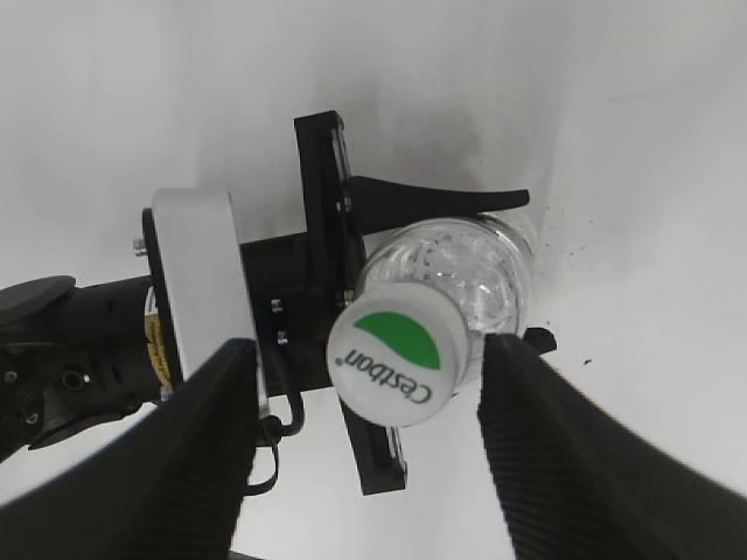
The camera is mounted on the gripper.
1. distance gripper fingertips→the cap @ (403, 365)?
0.8 cm
